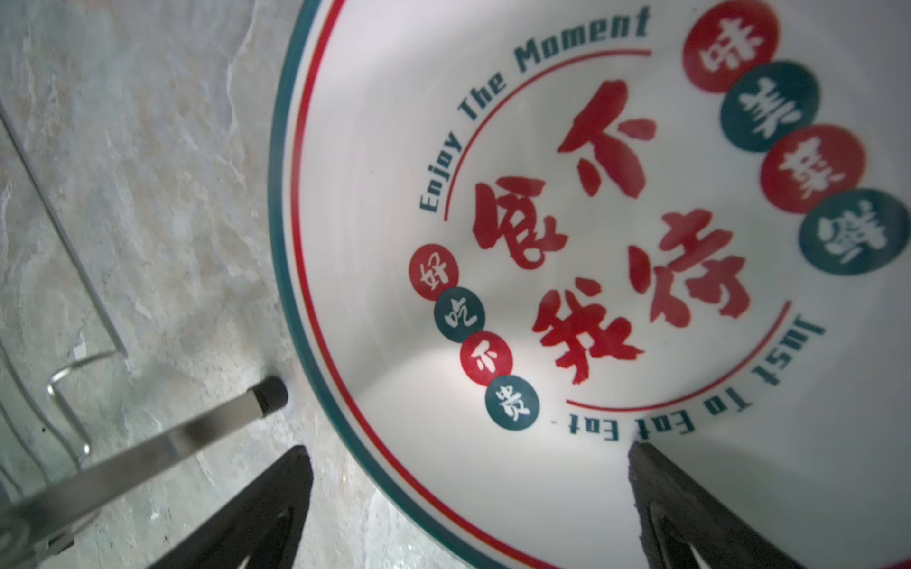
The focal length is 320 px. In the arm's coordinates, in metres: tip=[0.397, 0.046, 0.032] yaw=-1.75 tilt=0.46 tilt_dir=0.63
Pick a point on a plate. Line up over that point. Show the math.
Plate: pixel (590, 200)
Where the gripper would land: (484, 424)
Error right in the image ≈ 0.031 m
Error up in the image ≈ 0.071 m
Image right, in the arm's axes = (cos(yaw), sin(yaw)) = (cos(-1.75), sin(-1.75)) = (-0.178, -0.984)
Image up, in the arm's axes = (-sin(yaw), cos(yaw)) = (0.984, -0.178)
Move = error right × image right + error up × image up = 0.031 × (-0.178, -0.984) + 0.071 × (0.984, -0.178) = (0.064, -0.043) m
New position = tip + move = (0.397, 0.046) + (0.064, -0.043) = (0.461, 0.003) m
Length of the move = √(0.064² + (-0.043)²) = 0.077 m
Lined up before moving (within 0.02 m)? 0.077 ≥ 0.02, so no
